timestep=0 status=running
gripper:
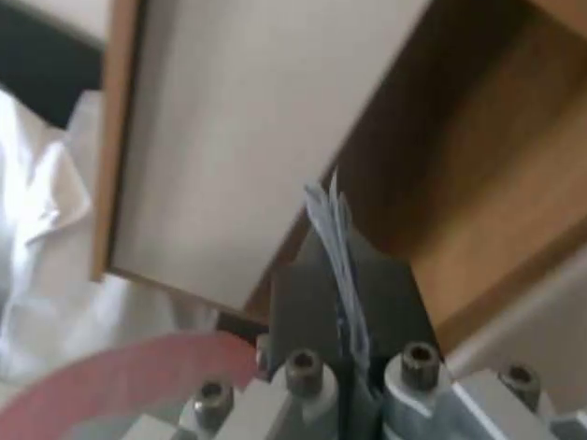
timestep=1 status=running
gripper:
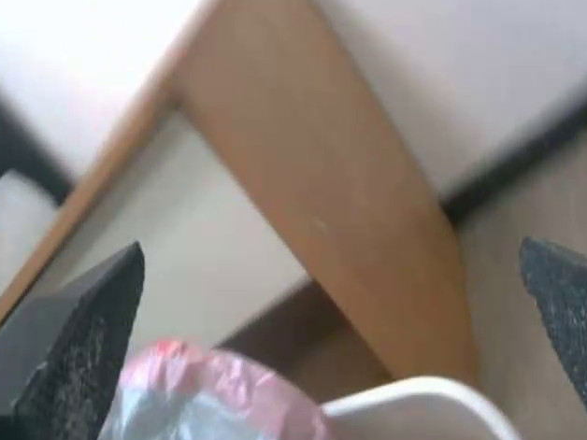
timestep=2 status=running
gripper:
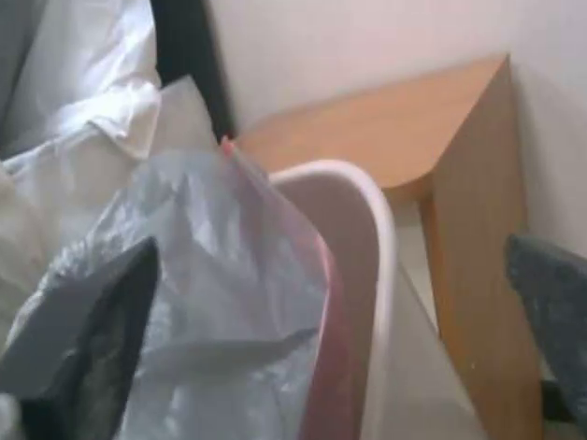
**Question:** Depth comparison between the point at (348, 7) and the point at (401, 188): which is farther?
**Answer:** The point at (348, 7).

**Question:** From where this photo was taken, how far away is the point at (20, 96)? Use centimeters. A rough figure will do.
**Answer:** 69 cm.

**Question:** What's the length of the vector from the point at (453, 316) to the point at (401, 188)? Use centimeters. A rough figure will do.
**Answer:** 10 cm.

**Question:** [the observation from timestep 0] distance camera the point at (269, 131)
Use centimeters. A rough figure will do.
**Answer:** 33 cm.

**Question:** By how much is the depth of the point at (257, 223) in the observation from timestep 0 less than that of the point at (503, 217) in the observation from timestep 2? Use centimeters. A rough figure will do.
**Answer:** 11 cm.

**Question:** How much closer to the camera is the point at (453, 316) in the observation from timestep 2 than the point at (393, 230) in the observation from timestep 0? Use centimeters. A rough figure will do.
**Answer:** 29 cm.

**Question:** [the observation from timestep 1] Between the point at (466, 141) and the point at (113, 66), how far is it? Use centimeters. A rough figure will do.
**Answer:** 53 cm.

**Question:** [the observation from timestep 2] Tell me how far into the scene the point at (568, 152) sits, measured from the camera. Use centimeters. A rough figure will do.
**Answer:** 58 cm.

